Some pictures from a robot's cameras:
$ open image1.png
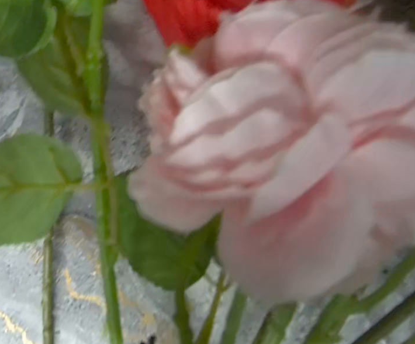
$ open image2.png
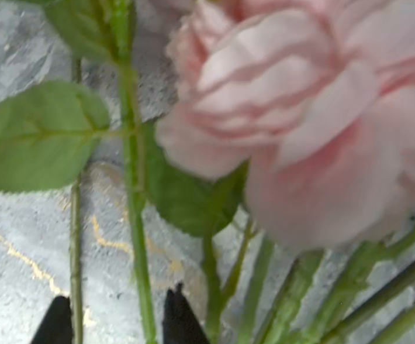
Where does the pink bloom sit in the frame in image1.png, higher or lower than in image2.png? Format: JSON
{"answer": "lower"}
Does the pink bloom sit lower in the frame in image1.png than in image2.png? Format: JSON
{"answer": "yes"}
